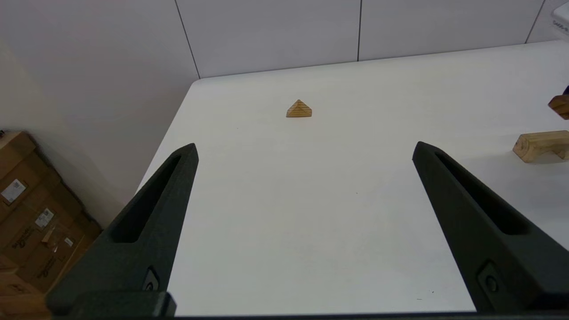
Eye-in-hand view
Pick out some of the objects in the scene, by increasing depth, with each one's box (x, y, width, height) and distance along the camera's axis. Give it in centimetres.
wooden triangular block: [286, 100, 26, 17]; 54.1 cm
brown cardboard box: [0, 132, 35, 47]; 86.0 cm
brown cardboard box: [0, 152, 48, 70]; 87.6 cm
brown cardboard box: [0, 184, 80, 85]; 92.4 cm
brown cardboard box: [16, 224, 67, 69]; 97.2 cm

